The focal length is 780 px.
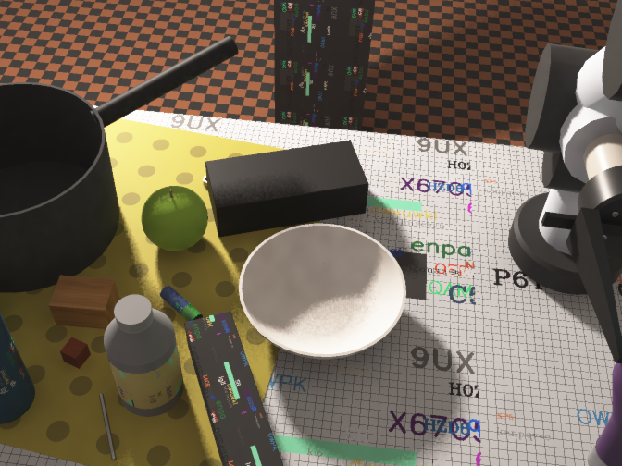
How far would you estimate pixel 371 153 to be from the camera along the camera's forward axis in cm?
94.6

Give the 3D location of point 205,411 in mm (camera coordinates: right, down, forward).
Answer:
(-97, 164, 708)

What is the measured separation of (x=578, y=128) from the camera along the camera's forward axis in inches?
24.90

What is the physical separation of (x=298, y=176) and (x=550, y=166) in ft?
0.868

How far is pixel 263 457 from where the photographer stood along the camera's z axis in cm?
63.7

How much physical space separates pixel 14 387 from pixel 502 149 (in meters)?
0.618

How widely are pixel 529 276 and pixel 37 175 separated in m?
0.565

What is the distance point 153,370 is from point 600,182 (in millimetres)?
386

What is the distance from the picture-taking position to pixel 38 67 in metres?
2.551

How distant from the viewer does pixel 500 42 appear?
2722 millimetres

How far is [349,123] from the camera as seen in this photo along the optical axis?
2209mm

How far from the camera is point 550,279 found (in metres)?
0.801

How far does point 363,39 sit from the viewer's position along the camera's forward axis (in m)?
1.995

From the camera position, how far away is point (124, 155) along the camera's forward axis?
3.046 ft

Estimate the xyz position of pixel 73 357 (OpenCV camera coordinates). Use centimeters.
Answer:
(-22.1, 11.6, 72.1)

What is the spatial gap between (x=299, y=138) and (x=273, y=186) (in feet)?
0.474

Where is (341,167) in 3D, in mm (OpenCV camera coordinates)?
(33, -72, 857)
